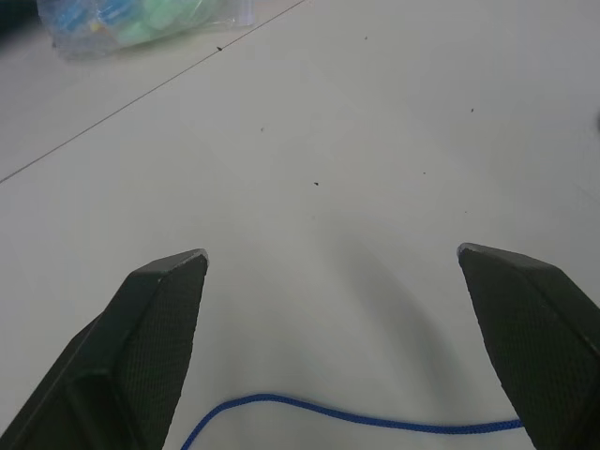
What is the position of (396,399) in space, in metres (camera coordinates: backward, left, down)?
(-0.133, -0.035, 0.064)

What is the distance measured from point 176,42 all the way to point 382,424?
0.321m

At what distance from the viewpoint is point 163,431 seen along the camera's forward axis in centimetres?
7.1

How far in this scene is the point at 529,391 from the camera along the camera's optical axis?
72 mm

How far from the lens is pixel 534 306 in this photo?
69 mm

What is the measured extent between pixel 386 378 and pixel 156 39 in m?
0.328

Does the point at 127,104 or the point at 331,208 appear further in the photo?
the point at 127,104

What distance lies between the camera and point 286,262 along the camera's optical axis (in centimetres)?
17.6

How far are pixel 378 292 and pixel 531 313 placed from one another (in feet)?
0.286

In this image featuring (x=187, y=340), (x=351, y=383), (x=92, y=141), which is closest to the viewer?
(x=187, y=340)

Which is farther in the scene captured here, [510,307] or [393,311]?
[393,311]

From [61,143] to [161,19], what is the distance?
0.431 ft

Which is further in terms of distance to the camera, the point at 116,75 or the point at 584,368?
the point at 116,75

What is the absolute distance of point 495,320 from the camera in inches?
3.30

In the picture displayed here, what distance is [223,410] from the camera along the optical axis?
146mm

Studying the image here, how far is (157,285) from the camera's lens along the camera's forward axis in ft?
0.231

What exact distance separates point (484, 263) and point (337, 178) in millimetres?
118

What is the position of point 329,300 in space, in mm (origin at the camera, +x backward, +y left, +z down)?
(-160, -13, 33)

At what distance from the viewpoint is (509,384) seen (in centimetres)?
7.9

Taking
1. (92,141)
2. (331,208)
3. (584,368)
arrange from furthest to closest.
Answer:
1. (92,141)
2. (331,208)
3. (584,368)

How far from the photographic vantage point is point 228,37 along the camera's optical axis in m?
0.303

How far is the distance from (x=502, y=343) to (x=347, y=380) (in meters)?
0.075

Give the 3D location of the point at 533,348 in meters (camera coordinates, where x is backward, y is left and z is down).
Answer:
(-0.069, -0.044, 0.024)
